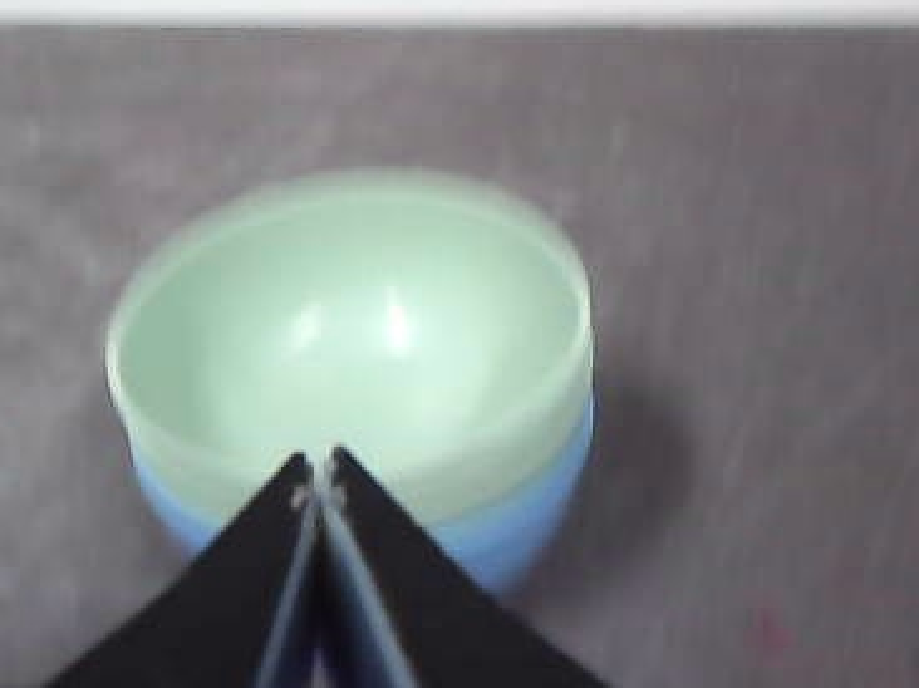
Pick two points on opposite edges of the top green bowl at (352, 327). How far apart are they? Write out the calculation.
Actual size ≈ 13.1 cm
Edge pixels: (106, 346), (591, 346)
Size in pixels = 591 - 106 = 485 px
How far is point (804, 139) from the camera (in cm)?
56.8
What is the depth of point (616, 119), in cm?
61.6
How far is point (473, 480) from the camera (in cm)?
27.0
